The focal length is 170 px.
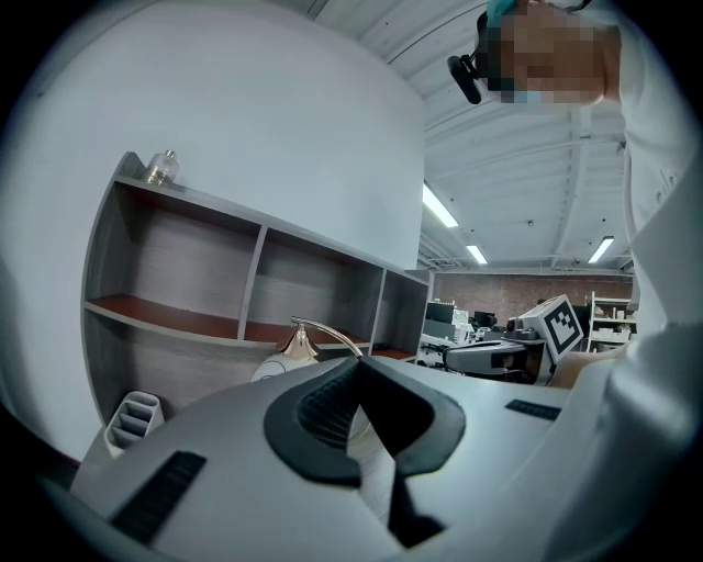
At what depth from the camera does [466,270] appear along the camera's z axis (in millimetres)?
4192

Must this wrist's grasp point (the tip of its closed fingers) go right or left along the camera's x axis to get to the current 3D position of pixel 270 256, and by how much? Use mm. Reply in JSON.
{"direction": "left", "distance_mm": 217}

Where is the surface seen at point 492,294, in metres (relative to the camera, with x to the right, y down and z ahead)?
(3.842, 0.443, 3.758)

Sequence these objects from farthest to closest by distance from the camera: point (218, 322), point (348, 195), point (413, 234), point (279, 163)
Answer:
point (413, 234) → point (348, 195) → point (279, 163) → point (218, 322)

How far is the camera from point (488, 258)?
3768 mm

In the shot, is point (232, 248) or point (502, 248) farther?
point (502, 248)

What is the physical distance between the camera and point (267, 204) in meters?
0.390

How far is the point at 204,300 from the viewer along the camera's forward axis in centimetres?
30.8

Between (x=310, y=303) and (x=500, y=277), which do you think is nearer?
(x=310, y=303)

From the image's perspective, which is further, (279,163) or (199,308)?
(279,163)

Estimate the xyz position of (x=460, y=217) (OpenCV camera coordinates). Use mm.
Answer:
(2011, -1134, 2670)

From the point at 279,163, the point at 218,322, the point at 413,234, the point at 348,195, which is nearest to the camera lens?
the point at 218,322

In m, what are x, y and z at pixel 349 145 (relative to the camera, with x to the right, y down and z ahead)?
(-0.011, -0.514, 0.538)

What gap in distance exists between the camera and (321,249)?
0.384m

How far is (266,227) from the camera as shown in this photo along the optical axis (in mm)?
273

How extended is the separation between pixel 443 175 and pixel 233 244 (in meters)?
2.513

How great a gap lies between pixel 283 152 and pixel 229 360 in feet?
1.955

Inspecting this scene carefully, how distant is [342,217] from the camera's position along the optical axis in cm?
53.0

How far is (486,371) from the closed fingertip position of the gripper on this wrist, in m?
0.180

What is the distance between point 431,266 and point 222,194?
16.302ft

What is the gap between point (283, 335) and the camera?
345 mm

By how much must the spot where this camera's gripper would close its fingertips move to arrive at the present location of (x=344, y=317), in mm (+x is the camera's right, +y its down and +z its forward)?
(-35, 75, 424)

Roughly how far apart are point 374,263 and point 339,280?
0.139m

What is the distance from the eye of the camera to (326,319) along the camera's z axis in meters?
0.498

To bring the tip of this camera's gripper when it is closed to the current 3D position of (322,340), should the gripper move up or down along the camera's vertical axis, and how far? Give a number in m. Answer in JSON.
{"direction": "down", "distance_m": 0.092}

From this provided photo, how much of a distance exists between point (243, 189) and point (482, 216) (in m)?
3.415

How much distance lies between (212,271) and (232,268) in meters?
0.047
